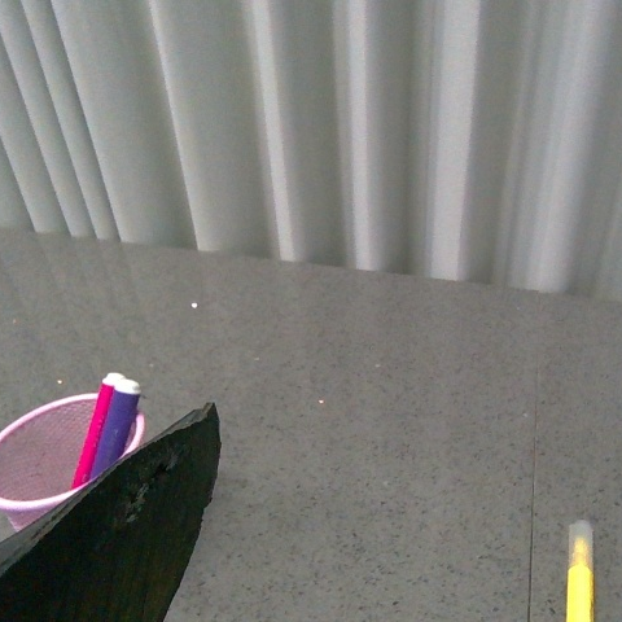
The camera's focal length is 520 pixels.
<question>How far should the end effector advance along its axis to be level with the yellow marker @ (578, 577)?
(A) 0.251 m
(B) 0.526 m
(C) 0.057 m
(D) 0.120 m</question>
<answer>D</answer>
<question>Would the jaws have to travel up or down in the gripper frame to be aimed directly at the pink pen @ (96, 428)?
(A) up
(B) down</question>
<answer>B</answer>
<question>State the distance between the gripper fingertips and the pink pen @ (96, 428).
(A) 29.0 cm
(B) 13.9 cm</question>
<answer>A</answer>
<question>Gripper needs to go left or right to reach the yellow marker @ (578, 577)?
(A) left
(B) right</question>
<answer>B</answer>
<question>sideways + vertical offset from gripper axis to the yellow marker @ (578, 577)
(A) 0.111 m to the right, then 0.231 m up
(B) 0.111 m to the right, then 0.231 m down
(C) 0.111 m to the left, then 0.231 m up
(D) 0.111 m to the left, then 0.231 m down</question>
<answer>B</answer>
